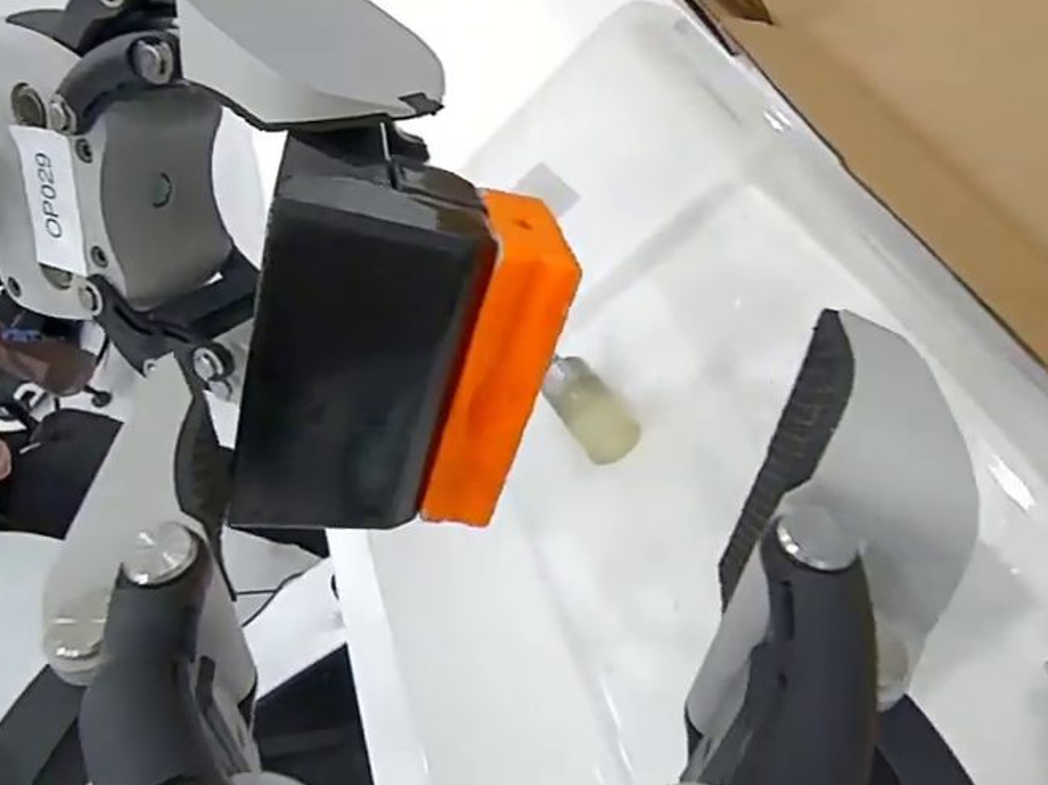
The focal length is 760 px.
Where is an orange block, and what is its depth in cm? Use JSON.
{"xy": [504, 347], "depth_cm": 12.6}
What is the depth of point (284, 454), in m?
0.13
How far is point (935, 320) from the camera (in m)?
0.26
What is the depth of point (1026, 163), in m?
0.20
